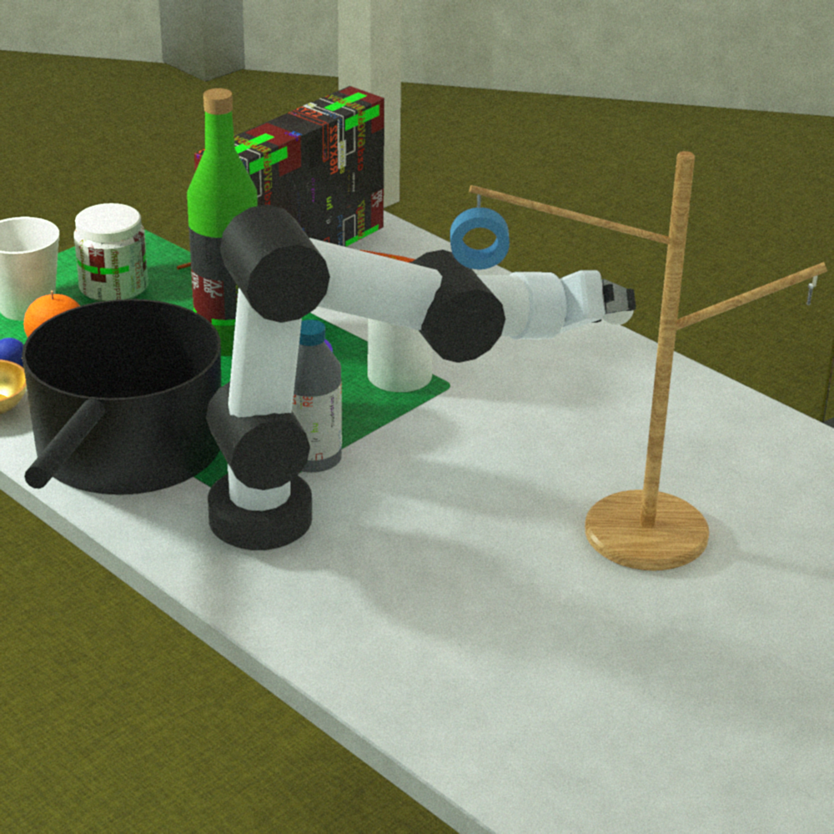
Quick one: pixel 265,629 or pixel 67,372, which is farther out from the camera?
Answer: pixel 67,372
Nearer to camera: pixel 42,113, or the pot located at 122,367?
Answer: the pot located at 122,367
Could you estimate how far pixel 499,62 is from the camera?
Answer: 4.98 m
Which one's further back, pixel 374,246 or pixel 465,471?
Answer: pixel 374,246
depth of the bottle located at 319,397
Answer: 1.85 m
Looking at this photo, what's the depth of pixel 324,350?
Answer: 1.84 m
